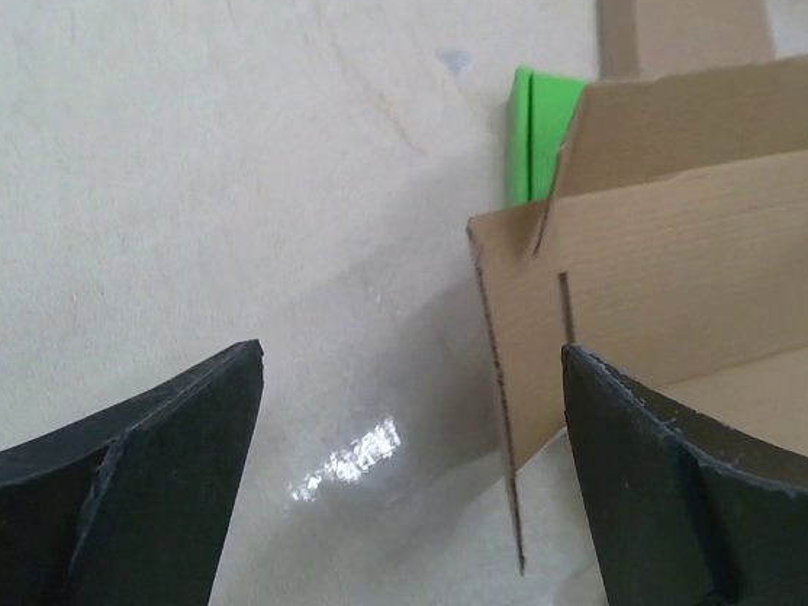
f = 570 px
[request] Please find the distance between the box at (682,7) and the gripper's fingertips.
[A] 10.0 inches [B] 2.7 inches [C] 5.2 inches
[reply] A
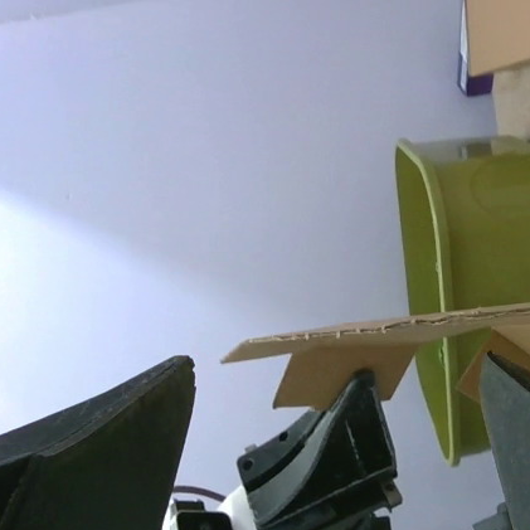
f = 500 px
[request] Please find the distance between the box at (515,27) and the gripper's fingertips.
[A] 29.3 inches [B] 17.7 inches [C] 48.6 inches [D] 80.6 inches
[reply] B
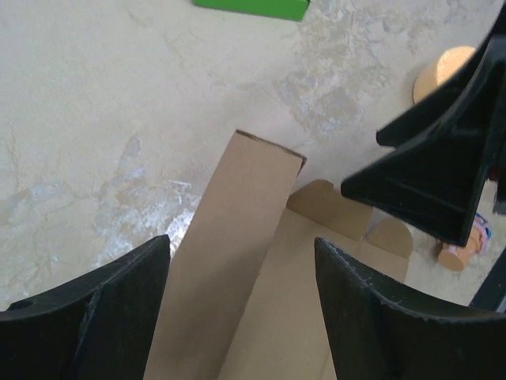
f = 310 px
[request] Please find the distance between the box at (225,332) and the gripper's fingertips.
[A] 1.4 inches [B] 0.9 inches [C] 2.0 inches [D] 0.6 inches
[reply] C
